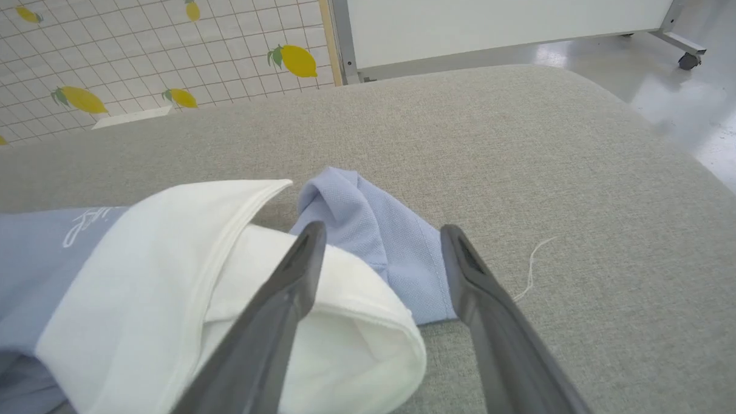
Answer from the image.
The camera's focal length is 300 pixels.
Along the viewing direction, how far away is the spot at pixel (374, 393)?
Options: 61 mm | 126 mm
126 mm
Say how far the spot at pixel (424, 379) is from the spot at pixel (374, 393).
Options: 55 mm | 34 mm | 13 mm | 21 mm
34 mm
Ranking the spot at pixel (57, 139) and the spot at pixel (424, 379) by distance from the camera, which comes out farther?
Options: the spot at pixel (57, 139) | the spot at pixel (424, 379)
the spot at pixel (57, 139)
How much distance separates the camera from the spot at pixel (218, 84)?
Options: 260 mm | 811 mm | 459 mm
811 mm
